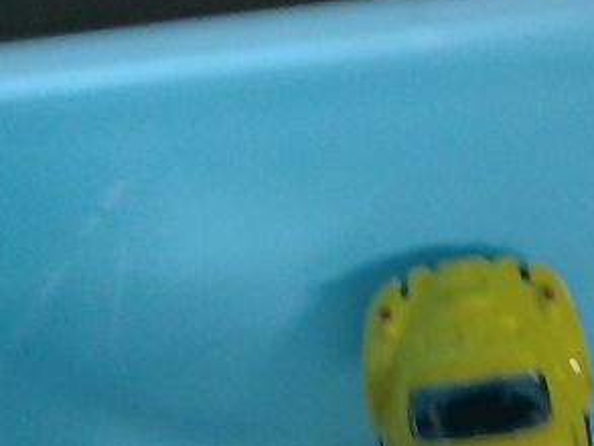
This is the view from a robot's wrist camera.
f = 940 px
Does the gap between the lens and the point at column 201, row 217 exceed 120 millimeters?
Yep
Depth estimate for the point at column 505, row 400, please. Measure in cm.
The depth is 18.1 centimeters.
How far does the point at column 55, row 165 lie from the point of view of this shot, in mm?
That's 210 millimeters.
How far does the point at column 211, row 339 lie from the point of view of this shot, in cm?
I'd say 21.9 centimeters.
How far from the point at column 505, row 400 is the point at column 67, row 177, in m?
Estimated: 0.104 meters.
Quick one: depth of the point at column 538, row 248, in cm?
Roughly 20.2 centimeters.
